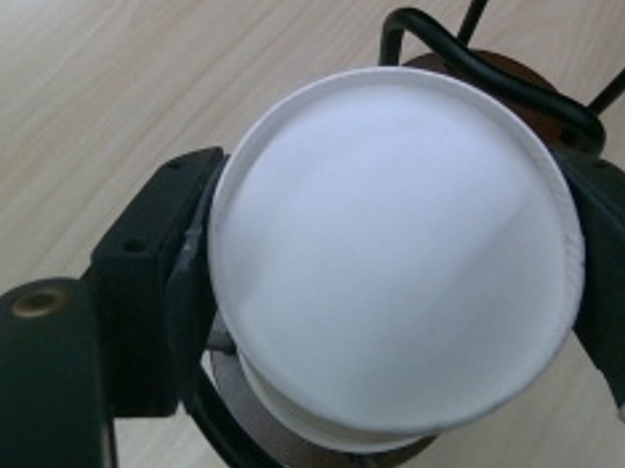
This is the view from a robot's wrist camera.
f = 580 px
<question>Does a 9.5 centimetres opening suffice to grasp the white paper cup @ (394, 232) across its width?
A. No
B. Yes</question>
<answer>B.</answer>
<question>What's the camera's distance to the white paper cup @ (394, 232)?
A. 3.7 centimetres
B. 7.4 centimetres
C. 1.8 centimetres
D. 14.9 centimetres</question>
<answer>B.</answer>
